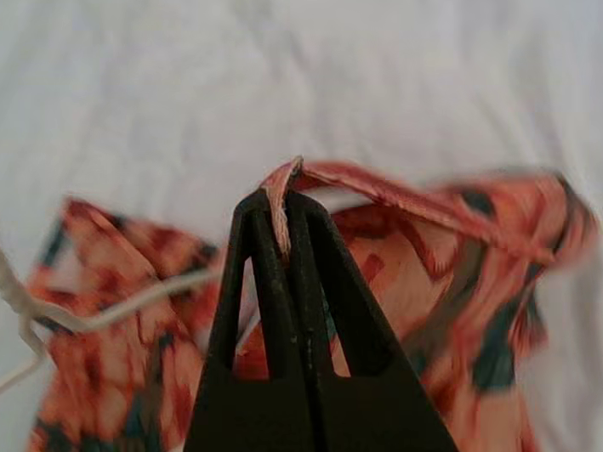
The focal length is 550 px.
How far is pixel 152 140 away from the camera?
566mm

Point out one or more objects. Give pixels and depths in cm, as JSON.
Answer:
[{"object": "white wrinkled bed sheet", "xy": [414, 49], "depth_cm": 57.4}]

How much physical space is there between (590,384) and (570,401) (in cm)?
2.1

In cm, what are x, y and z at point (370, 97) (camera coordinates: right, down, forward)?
(6.7, -12.7, 55.6)

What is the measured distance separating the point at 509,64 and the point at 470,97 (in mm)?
52

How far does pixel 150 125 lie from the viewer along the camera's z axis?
0.576 m

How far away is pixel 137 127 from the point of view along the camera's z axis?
577 mm

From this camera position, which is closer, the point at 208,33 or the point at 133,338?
the point at 133,338

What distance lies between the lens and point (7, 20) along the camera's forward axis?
25.55 inches

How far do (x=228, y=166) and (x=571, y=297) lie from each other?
0.321 metres

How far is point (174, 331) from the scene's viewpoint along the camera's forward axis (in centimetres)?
45.7

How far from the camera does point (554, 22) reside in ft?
1.848

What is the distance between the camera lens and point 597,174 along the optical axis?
1.641 ft

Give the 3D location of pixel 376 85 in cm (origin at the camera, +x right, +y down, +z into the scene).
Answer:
(7.3, -14.0, 56.1)

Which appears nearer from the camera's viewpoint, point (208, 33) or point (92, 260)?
point (92, 260)

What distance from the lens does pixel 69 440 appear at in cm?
43.8

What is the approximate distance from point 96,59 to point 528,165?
1.562 feet

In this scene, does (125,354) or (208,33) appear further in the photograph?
(208,33)
